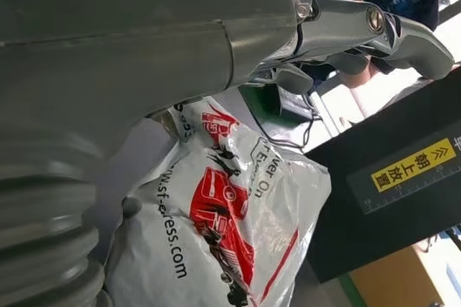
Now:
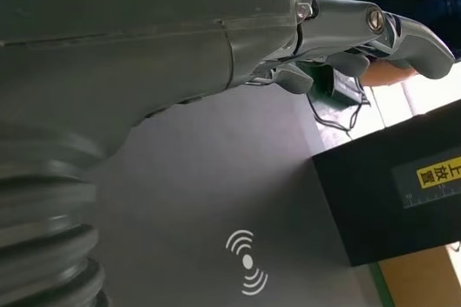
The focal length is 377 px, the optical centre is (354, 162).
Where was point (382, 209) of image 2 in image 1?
[343, 219]
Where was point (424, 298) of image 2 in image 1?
[401, 303]
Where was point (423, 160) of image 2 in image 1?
[377, 164]
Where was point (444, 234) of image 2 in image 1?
[406, 235]
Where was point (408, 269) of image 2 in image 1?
[380, 277]
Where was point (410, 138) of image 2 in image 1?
[360, 143]
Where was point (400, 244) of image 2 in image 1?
[366, 252]
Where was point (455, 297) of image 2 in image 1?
[431, 297]
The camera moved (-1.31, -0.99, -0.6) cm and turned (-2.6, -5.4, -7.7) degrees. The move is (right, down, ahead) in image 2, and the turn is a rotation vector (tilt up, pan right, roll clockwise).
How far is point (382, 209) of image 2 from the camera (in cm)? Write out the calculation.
Match in image 1: (343, 219)
Lens distortion: small
With the camera's turn undone = (343, 219) rotated by (2.6, 5.4, 7.7) degrees = (372, 202)
Parallax in x = 372 - 382 = -10 px
Pixels from centre = 372 - 354 = 18 px
Depth = (focal length * move right - pixels from centre * move ahead) / parallax = (377 * (-1.31) - 18 * (-0.6)) / (-10) = (-493.87 - (-10.8)) / (-10) = -483.07 / (-10) = 48.3 cm
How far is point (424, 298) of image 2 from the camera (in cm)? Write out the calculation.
Match in image 1: (401, 303)
Lens distortion: small
With the camera's turn undone = (401, 303) rotated by (2.6, 5.4, 7.7) degrees = (418, 293)
Parallax in x = 418 - 424 = -6 px, too small to triangulate
Depth by eye ≈ 63.9 cm
